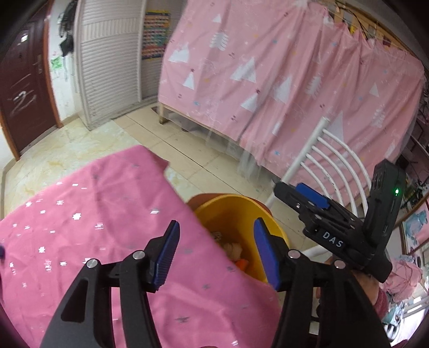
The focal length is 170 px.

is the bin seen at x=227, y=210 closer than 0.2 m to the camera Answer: no
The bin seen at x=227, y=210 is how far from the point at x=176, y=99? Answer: 1.284 m
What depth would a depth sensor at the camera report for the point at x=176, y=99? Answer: 1.341 m
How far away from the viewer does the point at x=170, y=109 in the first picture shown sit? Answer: 1.457 m
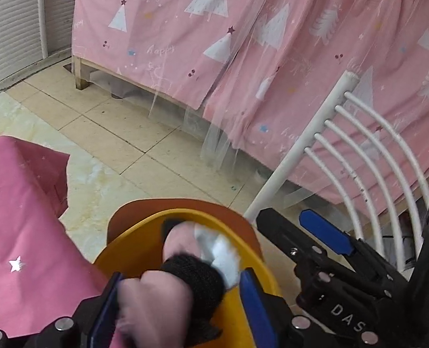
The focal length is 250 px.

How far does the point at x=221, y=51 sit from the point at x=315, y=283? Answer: 1.072 m
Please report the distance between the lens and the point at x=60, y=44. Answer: 1.626 m
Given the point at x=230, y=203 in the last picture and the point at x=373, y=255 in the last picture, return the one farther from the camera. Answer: the point at x=230, y=203 in the last picture
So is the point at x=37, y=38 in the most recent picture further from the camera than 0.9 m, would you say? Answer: yes
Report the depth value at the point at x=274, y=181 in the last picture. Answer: 0.547 m
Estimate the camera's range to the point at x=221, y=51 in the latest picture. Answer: 0.995 m
